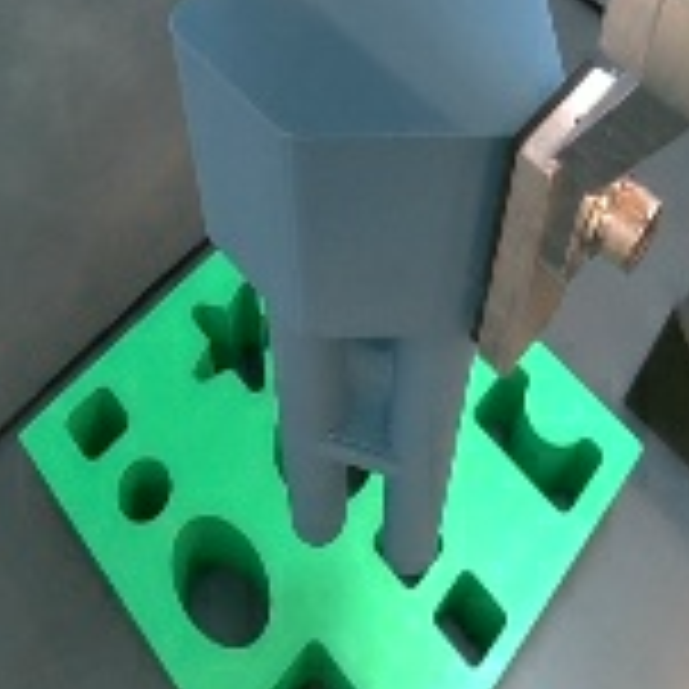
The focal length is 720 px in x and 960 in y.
Pixel column 540, row 412 and pixel column 545, row 111: which of them is farther from the lens? pixel column 540, row 412
Can you tell how far pixel column 280, row 522 is from the camera, in centimetres? Leave out the unit. 35.1
distance from camera to pixel column 116, row 79, in centimetres? Leave out the unit. 43.7
Give me the depth of pixel column 148, row 513. Measure in centimetres. Leave out the unit. 39.1
I want to know how far pixel column 513, row 376 is from the camera. Measure in centimetres. Leave out the unit. 40.3
Is pixel column 485, row 88 more than 9 centimetres from where the picture was taken? Yes.
how far between pixel column 485, row 88 and pixel column 116, row 79
Measure in centimetres. Leave out the unit. 36.4
